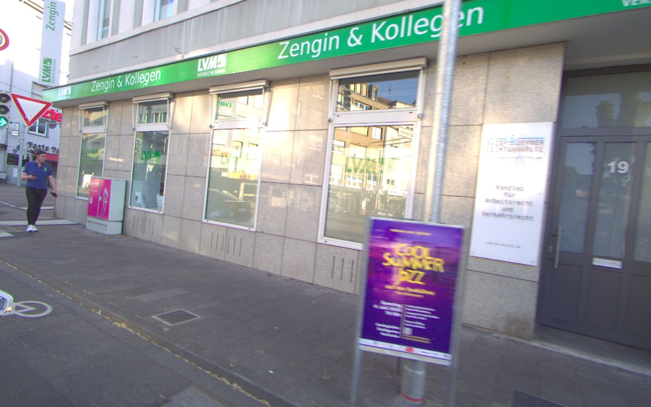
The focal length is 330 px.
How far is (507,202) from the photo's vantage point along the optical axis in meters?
3.90

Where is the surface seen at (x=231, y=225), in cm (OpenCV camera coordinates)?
(-181, 23, 635)

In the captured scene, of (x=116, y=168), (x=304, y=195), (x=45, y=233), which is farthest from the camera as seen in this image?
(x=116, y=168)

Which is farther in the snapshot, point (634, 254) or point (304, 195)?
point (304, 195)

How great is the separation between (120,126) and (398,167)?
951 centimetres

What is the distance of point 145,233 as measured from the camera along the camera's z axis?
777 cm

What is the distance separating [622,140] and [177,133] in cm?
756

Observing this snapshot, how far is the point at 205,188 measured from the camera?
266 inches

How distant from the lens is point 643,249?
12.6 feet

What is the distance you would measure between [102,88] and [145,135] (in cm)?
142

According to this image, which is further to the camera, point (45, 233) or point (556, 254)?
point (45, 233)

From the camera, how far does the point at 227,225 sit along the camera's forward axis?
6382 millimetres

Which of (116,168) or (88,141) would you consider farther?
(88,141)

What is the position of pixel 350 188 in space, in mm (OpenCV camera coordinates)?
(363, -358, 5147)

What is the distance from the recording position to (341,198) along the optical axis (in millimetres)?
5392

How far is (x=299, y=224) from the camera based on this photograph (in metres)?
5.51

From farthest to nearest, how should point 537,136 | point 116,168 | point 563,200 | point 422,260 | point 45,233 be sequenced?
point 116,168, point 45,233, point 563,200, point 537,136, point 422,260

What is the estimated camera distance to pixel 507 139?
13.0 feet

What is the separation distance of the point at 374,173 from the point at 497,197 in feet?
5.36

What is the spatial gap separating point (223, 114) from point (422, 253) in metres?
5.89

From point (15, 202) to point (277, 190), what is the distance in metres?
14.7

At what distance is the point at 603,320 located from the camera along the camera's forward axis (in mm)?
3986

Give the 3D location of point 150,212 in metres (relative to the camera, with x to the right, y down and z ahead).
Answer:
(-4.04, 0.00, 7.67)
